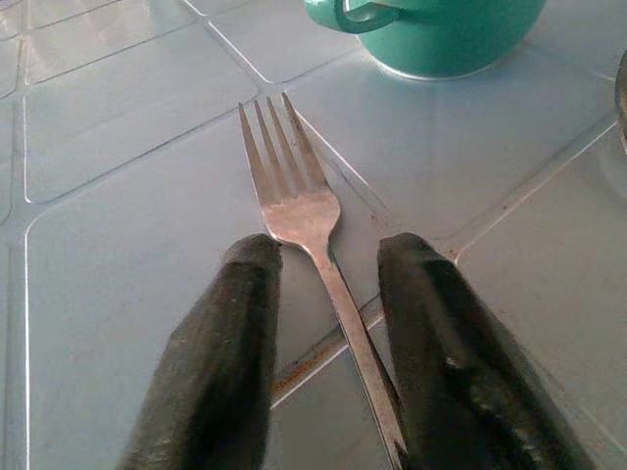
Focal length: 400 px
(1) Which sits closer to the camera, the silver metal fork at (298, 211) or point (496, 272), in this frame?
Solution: Point (496, 272)
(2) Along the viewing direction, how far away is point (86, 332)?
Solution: About 10.7 cm
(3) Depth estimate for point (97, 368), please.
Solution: About 10.0 cm
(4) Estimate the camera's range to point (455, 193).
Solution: About 12.1 cm
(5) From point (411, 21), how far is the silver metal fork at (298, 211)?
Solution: About 7.3 cm
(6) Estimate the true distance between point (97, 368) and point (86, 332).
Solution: About 1.3 cm
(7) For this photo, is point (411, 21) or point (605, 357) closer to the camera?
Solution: Point (605, 357)
